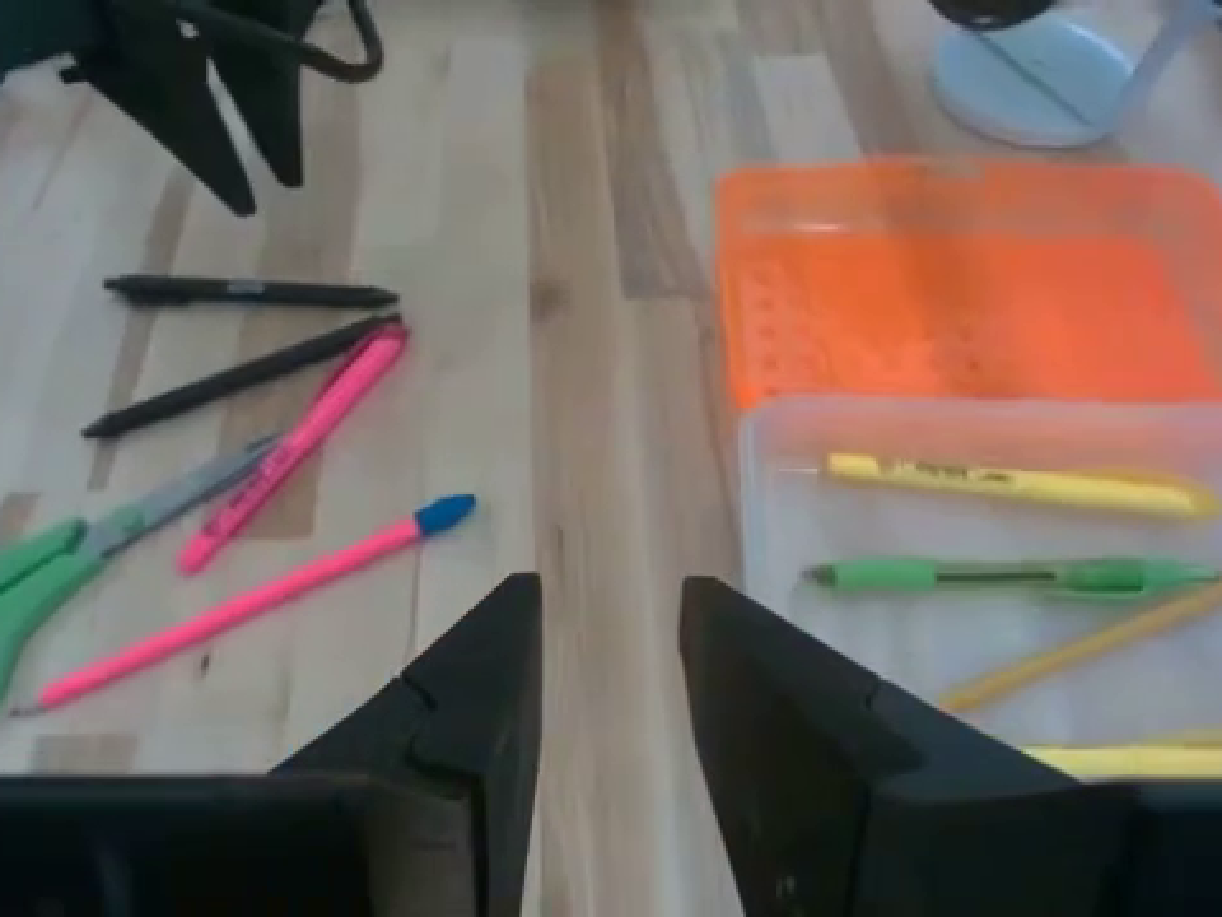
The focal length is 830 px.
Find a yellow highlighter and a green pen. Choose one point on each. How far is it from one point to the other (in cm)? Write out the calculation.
Yellow highlighter: at (1088, 492), depth: about 30.3 cm
Green pen: at (1106, 576), depth: about 28.8 cm
Difference in the image plane: about 2.9 cm
Depth difference = 30.3 - 28.8 = 1.5 cm
Distance = sqrt(difference in the image plane^2 + depth difference^2) = sqrt(2.9^2 + 1.5^2) = 3.3 cm
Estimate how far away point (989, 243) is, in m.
0.383
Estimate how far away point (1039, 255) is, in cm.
37.8
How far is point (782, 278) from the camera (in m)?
0.380
